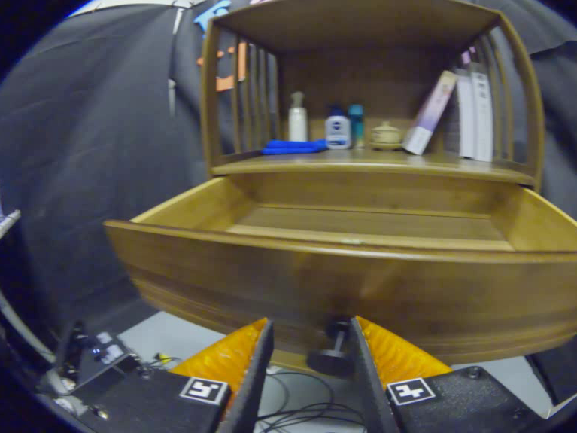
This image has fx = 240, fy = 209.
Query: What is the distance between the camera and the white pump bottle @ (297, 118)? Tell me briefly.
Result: It's 61.0 centimeters away.
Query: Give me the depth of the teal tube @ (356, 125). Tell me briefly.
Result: Depth: 57.4 centimeters.
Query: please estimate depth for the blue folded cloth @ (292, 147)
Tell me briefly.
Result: Around 55.2 centimeters.
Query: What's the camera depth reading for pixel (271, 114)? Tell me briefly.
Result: Around 59.7 centimeters.
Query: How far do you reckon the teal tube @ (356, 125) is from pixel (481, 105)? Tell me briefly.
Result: About 32.9 centimeters.
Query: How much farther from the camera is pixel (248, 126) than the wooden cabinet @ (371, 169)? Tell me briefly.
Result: Pixel (248, 126) is farther by 20.4 centimeters.
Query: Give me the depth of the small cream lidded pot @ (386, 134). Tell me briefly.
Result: It's about 51.6 centimeters away.
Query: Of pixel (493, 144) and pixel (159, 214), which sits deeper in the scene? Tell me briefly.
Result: pixel (493, 144)
